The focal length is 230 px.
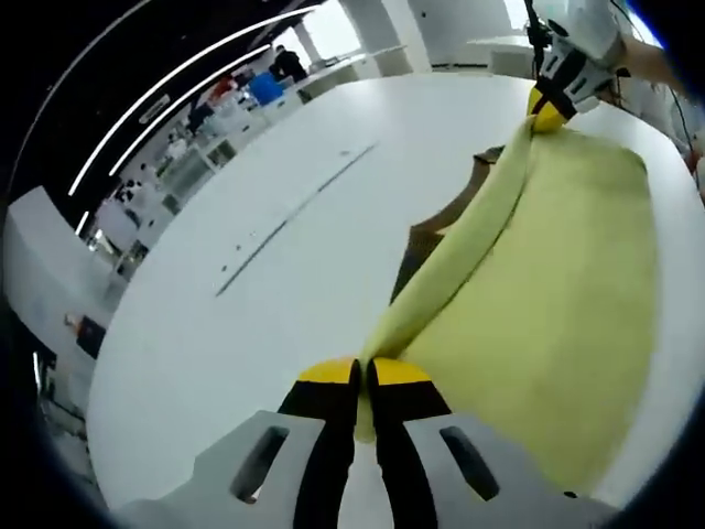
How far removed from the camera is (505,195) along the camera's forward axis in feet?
0.503

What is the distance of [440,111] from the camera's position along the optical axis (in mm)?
316

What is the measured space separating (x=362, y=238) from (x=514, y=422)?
182 millimetres

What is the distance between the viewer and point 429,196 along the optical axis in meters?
0.208

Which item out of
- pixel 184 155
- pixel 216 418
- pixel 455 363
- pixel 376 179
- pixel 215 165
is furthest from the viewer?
pixel 215 165

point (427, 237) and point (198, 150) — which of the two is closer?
point (427, 237)

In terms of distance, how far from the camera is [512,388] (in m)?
0.091

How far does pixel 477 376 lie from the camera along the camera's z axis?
0.101 m

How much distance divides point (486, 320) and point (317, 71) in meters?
4.449

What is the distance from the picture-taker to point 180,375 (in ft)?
0.618

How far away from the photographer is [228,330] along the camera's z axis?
0.660 ft

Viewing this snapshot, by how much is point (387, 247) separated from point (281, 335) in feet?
0.372

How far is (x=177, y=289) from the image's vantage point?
29.7 cm

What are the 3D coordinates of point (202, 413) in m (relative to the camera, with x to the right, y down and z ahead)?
(-0.159, 0.153, 0.150)

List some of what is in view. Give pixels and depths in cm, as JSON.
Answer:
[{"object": "yellow garment", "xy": [551, 276], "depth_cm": 11.3}]

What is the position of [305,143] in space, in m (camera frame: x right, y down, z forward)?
(-0.115, -0.229, 0.419)

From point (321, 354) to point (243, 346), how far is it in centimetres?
8.4

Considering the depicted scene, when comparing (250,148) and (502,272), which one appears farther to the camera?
(250,148)
